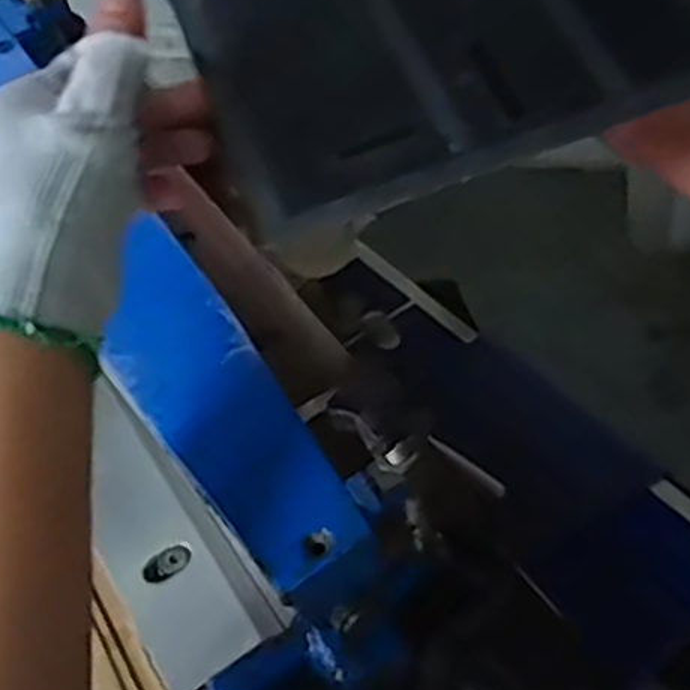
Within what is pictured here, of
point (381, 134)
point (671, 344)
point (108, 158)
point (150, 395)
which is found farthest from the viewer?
point (671, 344)

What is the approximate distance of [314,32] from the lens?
373mm

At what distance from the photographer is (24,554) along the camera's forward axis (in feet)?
0.932

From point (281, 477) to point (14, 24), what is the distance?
40.3cm

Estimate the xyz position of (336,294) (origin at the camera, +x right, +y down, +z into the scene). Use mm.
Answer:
(-7, -48, 873)

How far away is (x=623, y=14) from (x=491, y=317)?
1720mm

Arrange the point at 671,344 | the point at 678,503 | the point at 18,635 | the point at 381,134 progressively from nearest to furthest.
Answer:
the point at 18,635 < the point at 381,134 < the point at 678,503 < the point at 671,344

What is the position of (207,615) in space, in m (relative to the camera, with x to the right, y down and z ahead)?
(-0.057, 0.113, 0.403)

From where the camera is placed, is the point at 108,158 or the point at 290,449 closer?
the point at 108,158

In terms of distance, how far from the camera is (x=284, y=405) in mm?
377

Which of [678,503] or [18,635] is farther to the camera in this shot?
[678,503]

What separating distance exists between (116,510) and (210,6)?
0.231m

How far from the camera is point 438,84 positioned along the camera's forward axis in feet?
1.155

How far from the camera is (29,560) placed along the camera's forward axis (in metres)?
0.285

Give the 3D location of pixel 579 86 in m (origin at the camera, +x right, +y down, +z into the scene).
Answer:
(0.090, -0.100, 0.345)

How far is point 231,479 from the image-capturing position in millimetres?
360

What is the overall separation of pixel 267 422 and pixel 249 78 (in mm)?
137

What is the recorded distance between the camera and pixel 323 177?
0.343m

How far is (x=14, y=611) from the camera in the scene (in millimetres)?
278

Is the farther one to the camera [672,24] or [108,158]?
[672,24]

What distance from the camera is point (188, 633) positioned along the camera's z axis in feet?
1.308

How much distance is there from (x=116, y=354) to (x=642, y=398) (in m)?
1.780

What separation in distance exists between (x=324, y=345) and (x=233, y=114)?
1.365 ft
